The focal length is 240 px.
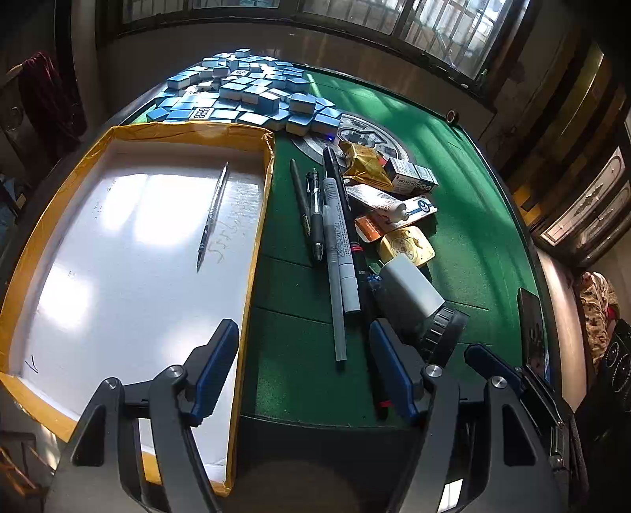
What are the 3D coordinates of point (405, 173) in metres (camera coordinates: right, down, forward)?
(0.131, -0.112, 0.280)

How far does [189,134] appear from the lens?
0.236 metres

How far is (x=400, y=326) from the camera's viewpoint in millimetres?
188

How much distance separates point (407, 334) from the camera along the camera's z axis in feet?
0.598

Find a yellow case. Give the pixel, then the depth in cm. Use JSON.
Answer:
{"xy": [406, 247], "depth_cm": 23.5}

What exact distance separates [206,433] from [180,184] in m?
0.233

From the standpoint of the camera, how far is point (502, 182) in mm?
450

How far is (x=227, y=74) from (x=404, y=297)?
1.533 feet

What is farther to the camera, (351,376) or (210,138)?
(210,138)

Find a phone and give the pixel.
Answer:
(532,332)

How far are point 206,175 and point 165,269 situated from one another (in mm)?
118

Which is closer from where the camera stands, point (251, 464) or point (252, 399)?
point (251, 464)

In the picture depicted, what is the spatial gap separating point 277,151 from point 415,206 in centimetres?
19.2

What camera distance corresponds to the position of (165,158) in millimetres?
241

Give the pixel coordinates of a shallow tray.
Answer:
(252, 221)

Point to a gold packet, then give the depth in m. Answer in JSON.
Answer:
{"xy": [363, 162], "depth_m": 0.277}

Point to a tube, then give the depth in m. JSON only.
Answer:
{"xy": [379, 199], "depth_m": 0.244}

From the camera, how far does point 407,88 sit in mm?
1049

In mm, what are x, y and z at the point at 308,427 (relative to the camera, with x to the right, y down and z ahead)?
(4, 118, 143)

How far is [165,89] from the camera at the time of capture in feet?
1.098

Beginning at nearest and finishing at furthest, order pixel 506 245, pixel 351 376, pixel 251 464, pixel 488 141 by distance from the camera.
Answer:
pixel 251 464 → pixel 351 376 → pixel 506 245 → pixel 488 141

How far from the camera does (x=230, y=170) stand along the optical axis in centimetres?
25.1
